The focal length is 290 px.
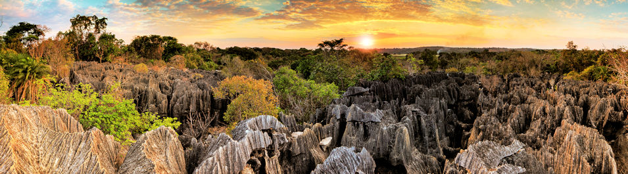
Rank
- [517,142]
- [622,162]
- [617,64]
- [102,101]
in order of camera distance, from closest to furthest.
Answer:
[517,142], [622,162], [102,101], [617,64]

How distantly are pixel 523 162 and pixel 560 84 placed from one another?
1920 centimetres

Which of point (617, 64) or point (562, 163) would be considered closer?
point (562, 163)

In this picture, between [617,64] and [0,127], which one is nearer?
[0,127]

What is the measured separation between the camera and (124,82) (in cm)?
1959

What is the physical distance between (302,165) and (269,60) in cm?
7304

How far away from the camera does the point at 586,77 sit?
95.8 feet

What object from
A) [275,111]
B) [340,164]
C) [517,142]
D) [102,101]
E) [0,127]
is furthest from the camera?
[275,111]

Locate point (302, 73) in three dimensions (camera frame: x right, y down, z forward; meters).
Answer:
(-1.56, -1.82, 37.84)

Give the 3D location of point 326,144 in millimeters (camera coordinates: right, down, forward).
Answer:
(401, 1855, 9195)

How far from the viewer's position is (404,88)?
21500mm

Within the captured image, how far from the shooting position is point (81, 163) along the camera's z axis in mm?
3971

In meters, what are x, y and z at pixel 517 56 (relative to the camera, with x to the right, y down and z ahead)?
(36.98, -5.49, 52.03)

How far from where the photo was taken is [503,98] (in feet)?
54.0

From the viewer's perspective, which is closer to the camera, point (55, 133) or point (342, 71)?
point (55, 133)

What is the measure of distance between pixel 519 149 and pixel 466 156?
201 centimetres

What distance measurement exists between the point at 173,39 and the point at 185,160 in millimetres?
74321

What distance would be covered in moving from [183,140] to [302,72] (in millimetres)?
31030

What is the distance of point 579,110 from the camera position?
12016 mm

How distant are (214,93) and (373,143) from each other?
42.4ft

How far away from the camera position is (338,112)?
11.3m

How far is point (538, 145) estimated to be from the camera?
336 inches

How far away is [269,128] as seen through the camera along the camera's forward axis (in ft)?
25.6
